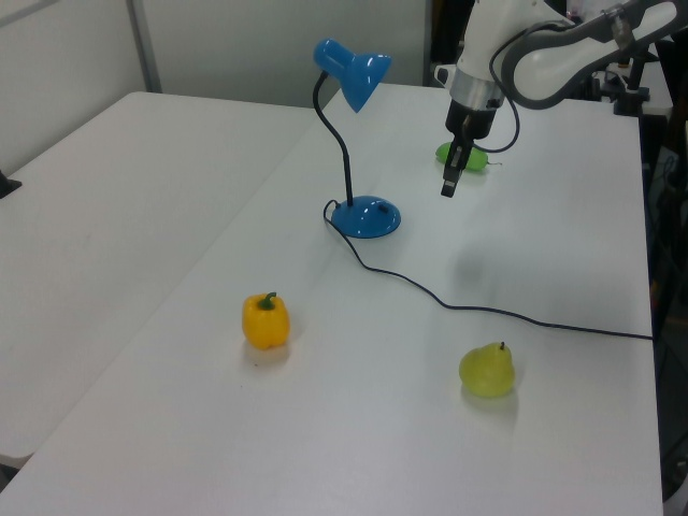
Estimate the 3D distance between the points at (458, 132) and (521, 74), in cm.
19.0
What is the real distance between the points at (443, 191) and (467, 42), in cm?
26.7
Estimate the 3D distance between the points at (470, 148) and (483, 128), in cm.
4.7
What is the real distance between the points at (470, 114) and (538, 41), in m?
0.201
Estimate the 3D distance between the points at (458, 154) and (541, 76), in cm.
22.4
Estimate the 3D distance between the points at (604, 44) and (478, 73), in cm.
19.9
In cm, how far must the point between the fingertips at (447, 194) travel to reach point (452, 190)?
1.6
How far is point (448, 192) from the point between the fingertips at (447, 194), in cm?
1.8
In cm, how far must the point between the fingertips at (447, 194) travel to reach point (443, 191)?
1.8
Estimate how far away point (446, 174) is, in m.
1.106
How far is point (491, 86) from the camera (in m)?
1.003
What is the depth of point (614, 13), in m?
0.833
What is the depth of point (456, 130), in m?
1.064
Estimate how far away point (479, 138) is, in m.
1.067
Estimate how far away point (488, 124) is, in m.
1.058
